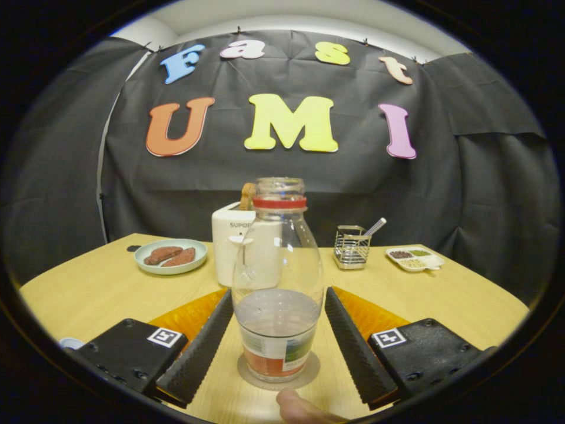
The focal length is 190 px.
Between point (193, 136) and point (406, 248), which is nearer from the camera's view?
point (406, 248)

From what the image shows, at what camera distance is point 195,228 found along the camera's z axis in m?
0.68

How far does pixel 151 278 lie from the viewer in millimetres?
330

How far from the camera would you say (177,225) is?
683 millimetres

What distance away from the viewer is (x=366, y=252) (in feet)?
1.39

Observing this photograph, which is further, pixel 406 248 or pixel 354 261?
pixel 406 248

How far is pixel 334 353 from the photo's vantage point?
17.9 centimetres

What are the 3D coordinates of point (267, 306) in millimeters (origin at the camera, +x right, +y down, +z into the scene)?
(-9, 65, 102)

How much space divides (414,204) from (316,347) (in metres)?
0.74

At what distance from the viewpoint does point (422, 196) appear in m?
0.68

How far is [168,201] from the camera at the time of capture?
67.3 centimetres

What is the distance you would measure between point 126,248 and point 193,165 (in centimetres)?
42.3

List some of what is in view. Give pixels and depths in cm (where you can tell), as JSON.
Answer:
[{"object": "white toaster", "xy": [228, 248], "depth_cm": 32.5}, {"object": "small divided dish", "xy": [415, 259], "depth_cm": 42.5}, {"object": "clear glass bottle", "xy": [276, 276]}, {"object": "round grey coaster", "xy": [309, 371]}, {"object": "wooden counter", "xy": [92, 289]}, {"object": "wire utensil rack", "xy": [351, 248]}]

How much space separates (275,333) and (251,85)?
0.91m

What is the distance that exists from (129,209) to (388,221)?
44.42 inches

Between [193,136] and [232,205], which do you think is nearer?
[232,205]

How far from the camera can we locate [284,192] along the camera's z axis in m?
0.11

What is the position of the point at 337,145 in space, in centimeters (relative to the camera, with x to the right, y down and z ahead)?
(20.2, -28.3, 65.3)
